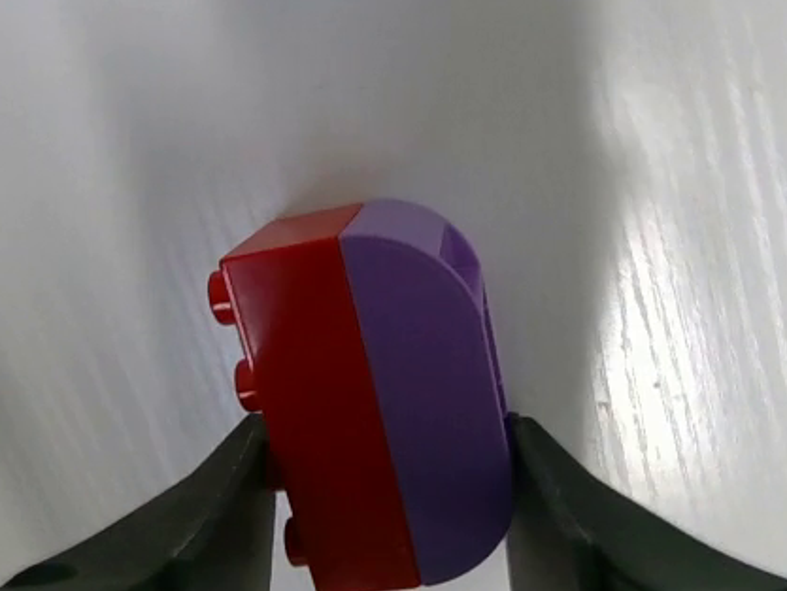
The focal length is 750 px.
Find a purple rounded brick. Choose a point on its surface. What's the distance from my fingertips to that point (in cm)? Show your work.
Where the fingertips would meet: at (390, 432), depth: about 14.9 cm
Purple rounded brick: at (410, 263), depth: about 11.1 cm
Ahead = object depth - fingertip depth = 11.1 - 14.9 = -3.8 cm
Right of the fingertips: about 0.4 cm
Down from the fingertips: about -3.1 cm
Straight-line distance = sqrt(ahead^2 + right^2 + down^2) = sqrt((-3.8)^2 + 0.4^2 + (-3.1)^2) = 4.9 cm
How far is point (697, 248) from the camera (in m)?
0.14
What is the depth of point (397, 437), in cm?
12.0
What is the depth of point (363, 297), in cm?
11.3
